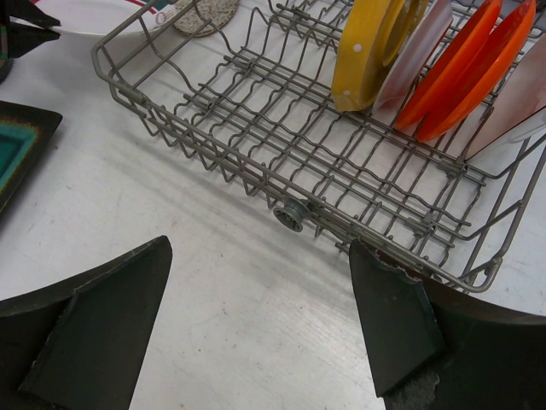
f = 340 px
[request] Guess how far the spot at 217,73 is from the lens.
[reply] 450 millimeters
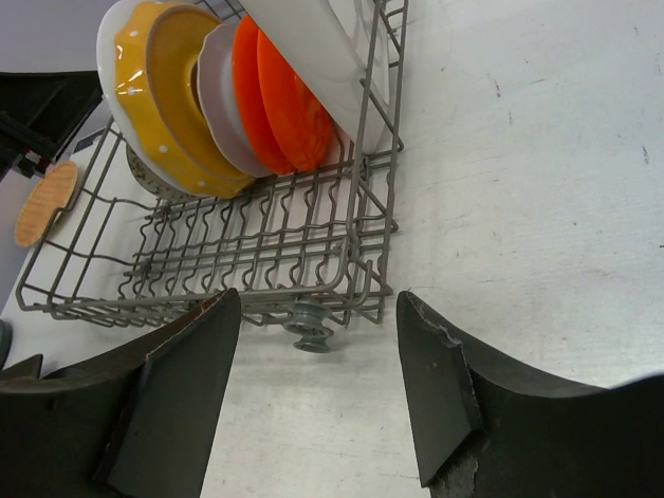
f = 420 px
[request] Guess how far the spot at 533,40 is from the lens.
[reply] 368 millimeters
